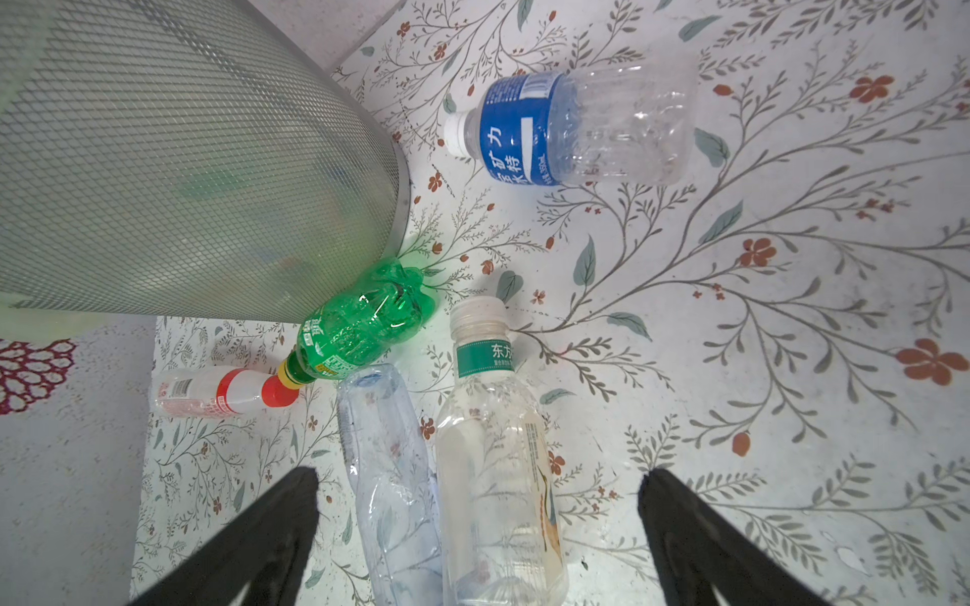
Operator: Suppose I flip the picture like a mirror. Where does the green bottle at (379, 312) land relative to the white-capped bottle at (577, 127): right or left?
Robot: right
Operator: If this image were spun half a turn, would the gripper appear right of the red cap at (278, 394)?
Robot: no
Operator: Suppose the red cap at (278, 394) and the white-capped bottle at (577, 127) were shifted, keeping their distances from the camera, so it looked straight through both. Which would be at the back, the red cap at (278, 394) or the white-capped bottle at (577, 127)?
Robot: the red cap
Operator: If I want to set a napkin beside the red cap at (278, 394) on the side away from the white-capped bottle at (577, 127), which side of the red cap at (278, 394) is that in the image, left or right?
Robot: left
